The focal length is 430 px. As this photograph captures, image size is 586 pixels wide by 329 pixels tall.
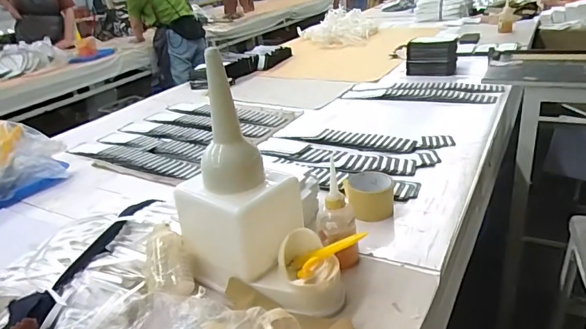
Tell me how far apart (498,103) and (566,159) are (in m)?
0.452

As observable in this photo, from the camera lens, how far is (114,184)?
1055 mm

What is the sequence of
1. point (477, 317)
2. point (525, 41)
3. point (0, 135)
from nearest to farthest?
1. point (0, 135)
2. point (477, 317)
3. point (525, 41)

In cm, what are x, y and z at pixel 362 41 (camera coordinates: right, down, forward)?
(41.9, -74.0, 258.5)

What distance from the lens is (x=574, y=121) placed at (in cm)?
150.5

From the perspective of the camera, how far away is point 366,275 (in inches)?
26.03

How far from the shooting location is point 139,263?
659mm

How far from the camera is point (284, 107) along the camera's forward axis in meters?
1.512

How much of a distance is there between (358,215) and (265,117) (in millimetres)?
692

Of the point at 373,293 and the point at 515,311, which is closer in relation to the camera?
the point at 373,293

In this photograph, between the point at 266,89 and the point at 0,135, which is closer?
the point at 0,135

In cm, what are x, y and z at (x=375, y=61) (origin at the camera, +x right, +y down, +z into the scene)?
(40.4, -50.2, 209.4)

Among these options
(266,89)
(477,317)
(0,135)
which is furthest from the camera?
(266,89)

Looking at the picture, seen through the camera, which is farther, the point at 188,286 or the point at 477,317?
the point at 477,317

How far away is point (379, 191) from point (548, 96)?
0.616m

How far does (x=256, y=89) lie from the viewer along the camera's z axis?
5.673ft

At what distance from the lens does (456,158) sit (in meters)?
1.006

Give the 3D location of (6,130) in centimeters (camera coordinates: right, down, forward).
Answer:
(-73.8, -8.7, 111.0)

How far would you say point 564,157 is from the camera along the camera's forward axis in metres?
1.555

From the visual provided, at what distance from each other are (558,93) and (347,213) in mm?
790

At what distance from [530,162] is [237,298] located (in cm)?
93.7

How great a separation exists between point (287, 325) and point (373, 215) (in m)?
0.340

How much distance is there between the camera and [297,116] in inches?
56.02
